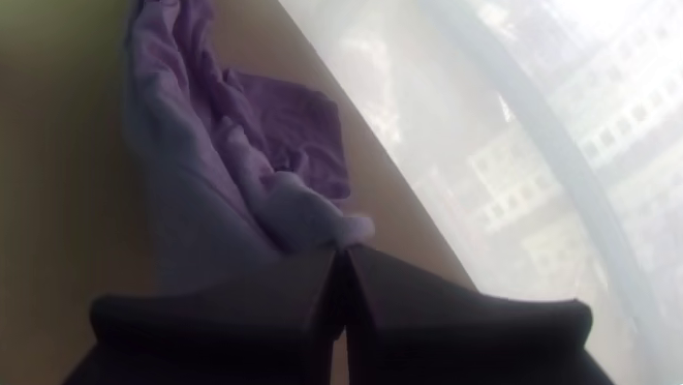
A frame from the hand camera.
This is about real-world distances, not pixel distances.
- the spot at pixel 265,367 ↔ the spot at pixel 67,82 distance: 45.8 cm
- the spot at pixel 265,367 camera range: 4.0 cm
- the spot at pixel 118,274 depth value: 28.2 cm
